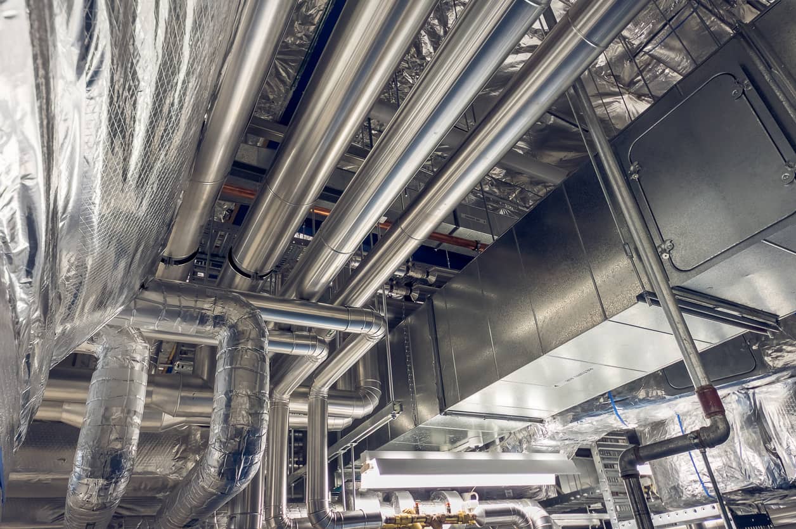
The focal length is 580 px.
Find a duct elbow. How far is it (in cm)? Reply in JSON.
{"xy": [227, 420], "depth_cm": 259.5}
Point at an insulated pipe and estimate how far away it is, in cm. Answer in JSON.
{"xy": [196, 399], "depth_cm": 364.5}
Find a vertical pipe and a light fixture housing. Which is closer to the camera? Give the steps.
Vertical pipe: pixel (642, 242), depth ~ 221.9 cm
Light fixture housing: pixel (460, 470), depth ~ 324.1 cm
Compare the depths: 221.9 < 324.1
Answer: vertical pipe
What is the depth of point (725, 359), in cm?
342.8
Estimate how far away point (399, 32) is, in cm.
193.6
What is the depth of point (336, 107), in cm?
213.8
